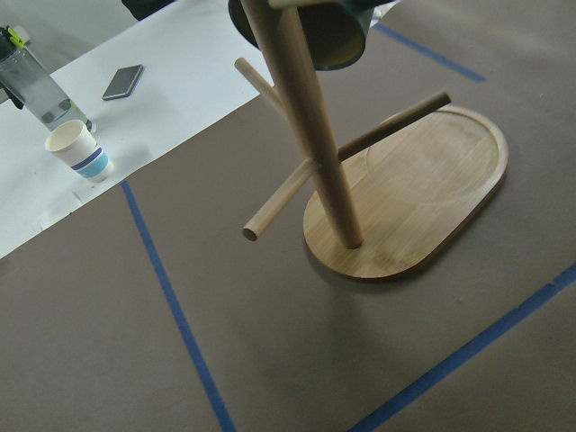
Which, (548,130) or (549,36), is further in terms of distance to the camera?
(549,36)

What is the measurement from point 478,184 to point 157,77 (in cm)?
72.1

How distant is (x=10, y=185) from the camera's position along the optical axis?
0.804m

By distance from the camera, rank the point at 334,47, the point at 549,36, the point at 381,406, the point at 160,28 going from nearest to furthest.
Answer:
the point at 334,47
the point at 381,406
the point at 549,36
the point at 160,28

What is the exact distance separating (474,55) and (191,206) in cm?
36.9

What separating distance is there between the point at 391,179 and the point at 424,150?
4.6 cm

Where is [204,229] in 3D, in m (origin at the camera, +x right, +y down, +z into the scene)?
(-0.090, 0.012, 0.451)

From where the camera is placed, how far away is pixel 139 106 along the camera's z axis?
0.832 meters

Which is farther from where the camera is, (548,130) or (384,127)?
(548,130)

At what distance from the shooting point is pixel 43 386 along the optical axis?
399 mm

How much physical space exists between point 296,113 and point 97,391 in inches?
12.19

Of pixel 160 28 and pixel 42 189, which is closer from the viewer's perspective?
pixel 42 189

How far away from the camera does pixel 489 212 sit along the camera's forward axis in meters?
0.363

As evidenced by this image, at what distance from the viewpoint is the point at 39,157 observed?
830 millimetres

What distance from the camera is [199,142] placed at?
0.540 meters

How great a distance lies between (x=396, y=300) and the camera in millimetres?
344

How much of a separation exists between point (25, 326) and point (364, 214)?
0.379m

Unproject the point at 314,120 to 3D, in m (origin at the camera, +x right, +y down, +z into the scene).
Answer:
(0.016, -0.061, 0.258)

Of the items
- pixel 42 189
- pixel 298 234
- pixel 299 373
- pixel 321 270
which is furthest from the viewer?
pixel 42 189

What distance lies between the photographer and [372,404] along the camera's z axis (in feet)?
1.002

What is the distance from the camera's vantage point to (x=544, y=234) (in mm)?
338

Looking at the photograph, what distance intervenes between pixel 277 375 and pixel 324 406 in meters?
0.045

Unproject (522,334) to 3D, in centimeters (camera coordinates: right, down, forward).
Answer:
(16.9, 8.4, 30.2)
